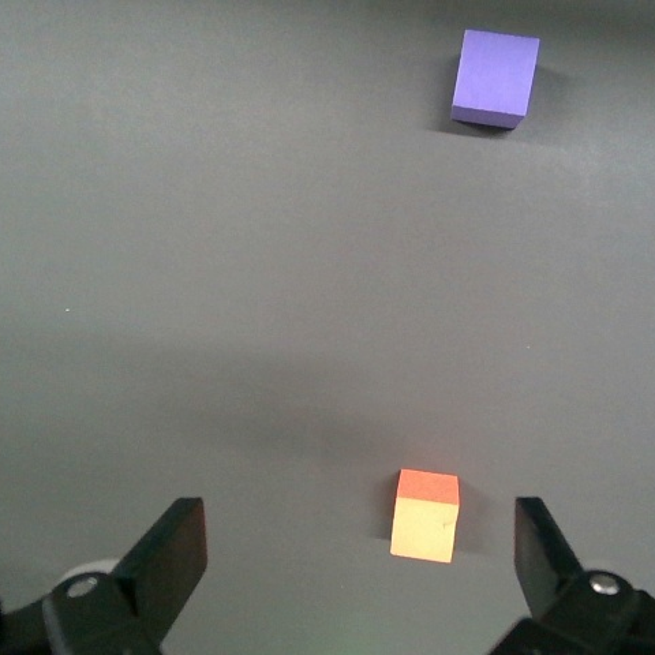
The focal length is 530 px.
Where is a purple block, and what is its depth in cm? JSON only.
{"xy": [497, 62], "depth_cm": 42.6}
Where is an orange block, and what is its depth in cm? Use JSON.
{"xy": [427, 497], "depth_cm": 51.0}
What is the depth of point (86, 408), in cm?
58.9
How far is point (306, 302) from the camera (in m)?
0.54
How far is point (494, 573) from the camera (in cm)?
57.3
